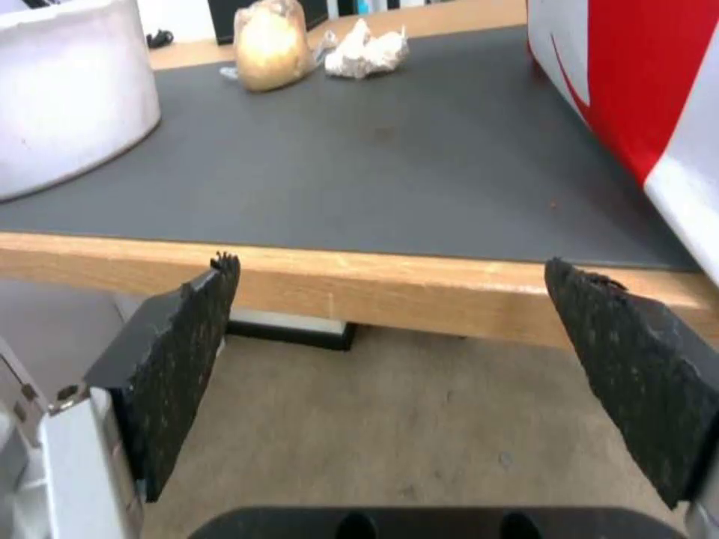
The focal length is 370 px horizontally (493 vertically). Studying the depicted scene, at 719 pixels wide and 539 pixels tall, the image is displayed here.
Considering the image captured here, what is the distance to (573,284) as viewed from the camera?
10.8cm

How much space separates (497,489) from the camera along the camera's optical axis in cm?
83.7

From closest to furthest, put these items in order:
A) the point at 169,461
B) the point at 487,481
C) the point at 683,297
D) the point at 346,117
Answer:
1. the point at 169,461
2. the point at 683,297
3. the point at 346,117
4. the point at 487,481

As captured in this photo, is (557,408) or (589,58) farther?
(557,408)

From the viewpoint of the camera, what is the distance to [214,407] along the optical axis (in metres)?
1.096

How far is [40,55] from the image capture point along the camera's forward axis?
0.259m

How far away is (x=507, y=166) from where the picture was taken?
0.741 ft

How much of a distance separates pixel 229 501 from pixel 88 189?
2.589 feet

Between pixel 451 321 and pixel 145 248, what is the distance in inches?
7.44

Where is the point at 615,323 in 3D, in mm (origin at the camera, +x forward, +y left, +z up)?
(91, -64, -10)

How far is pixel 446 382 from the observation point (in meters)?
1.043

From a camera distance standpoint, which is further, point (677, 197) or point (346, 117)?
point (346, 117)

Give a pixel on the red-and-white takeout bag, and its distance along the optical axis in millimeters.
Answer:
[637,83], 141 millimeters

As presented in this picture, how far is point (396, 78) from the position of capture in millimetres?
382

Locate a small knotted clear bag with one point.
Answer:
(270, 43)

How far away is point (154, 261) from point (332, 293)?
0.385ft

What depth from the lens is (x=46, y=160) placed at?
0.947ft

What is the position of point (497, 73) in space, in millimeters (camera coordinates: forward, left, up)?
(348, -132, 141)

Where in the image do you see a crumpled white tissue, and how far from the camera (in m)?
[368, 52], 0.377 m

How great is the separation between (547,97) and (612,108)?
14.3 centimetres
